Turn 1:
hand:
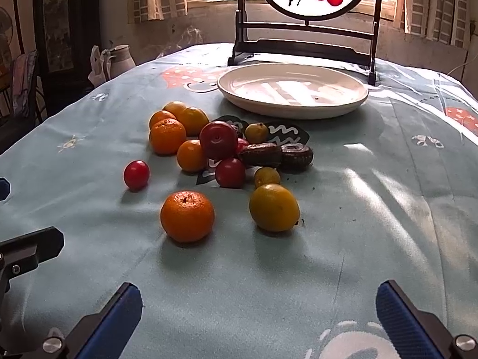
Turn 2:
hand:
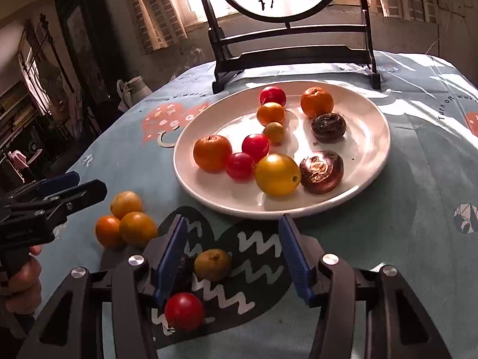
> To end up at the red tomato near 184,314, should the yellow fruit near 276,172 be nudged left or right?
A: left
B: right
A: left
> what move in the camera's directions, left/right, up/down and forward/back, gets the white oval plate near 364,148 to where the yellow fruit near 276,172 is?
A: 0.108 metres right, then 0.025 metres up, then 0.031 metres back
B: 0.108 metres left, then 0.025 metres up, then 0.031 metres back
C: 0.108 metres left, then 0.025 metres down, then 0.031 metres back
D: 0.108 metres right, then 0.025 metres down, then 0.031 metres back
C: 0.108 metres left, then 0.025 metres down, then 0.031 metres back
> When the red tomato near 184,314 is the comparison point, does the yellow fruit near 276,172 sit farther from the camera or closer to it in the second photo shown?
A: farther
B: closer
A: farther
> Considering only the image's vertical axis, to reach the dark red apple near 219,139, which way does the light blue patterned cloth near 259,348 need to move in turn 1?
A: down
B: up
B: up
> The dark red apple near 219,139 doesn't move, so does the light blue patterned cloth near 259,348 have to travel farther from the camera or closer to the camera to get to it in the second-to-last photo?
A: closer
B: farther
B: farther
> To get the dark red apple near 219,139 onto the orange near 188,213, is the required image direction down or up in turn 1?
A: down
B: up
A: down
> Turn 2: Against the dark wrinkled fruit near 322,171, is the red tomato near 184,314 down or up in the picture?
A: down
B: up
A: down
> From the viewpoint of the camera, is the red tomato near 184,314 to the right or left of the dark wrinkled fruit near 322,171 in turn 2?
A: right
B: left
B: left
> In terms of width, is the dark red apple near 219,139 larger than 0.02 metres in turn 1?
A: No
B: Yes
B: Yes
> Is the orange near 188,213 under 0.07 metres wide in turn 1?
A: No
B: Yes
B: Yes
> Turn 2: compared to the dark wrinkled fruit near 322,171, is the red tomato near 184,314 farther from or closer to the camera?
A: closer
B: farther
A: closer
